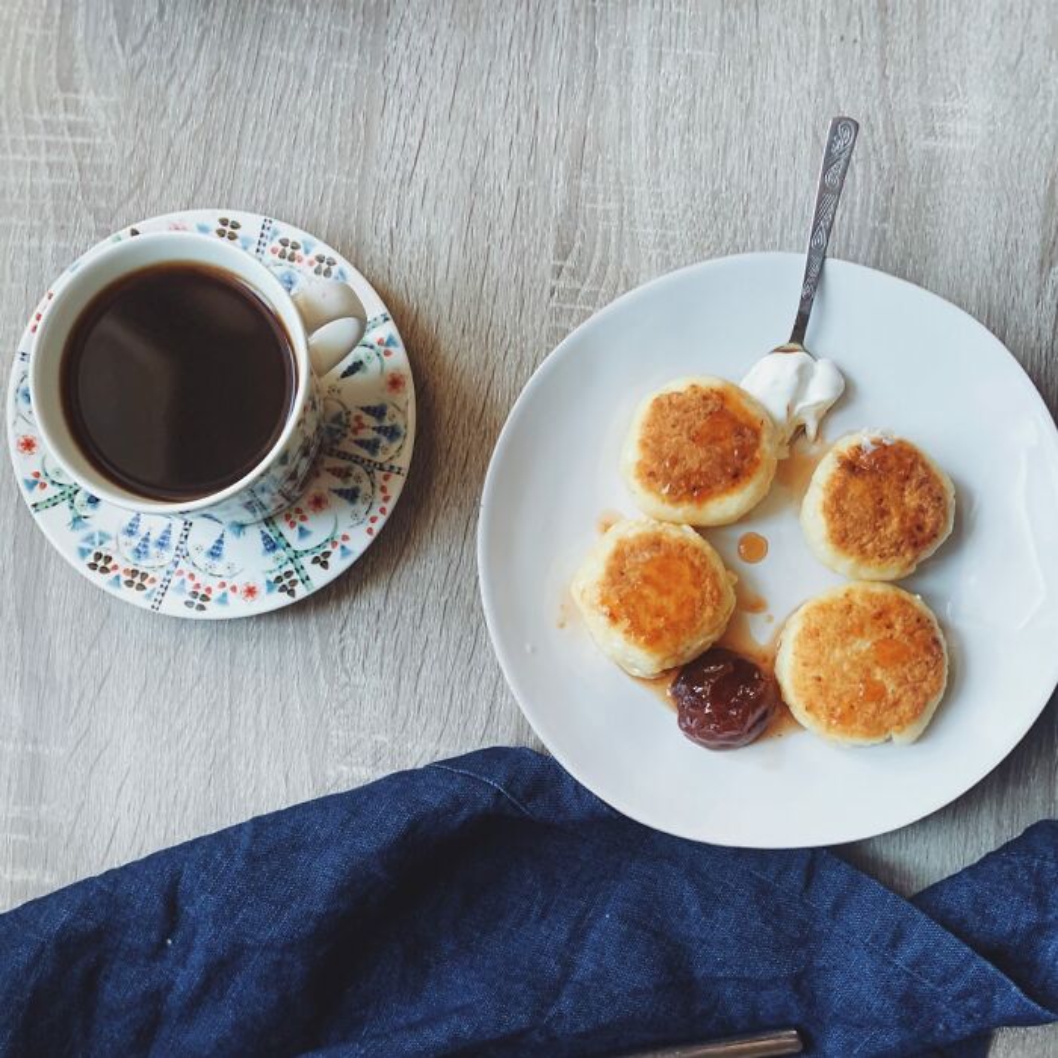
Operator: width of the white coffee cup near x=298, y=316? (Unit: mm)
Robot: 92 mm.
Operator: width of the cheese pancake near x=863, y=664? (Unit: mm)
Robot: 60 mm.
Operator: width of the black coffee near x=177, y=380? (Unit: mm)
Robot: 78 mm.
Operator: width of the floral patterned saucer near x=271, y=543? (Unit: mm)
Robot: 146 mm.
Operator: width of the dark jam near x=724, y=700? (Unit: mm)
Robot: 38 mm.
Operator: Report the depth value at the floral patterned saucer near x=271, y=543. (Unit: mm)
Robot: 669 mm.
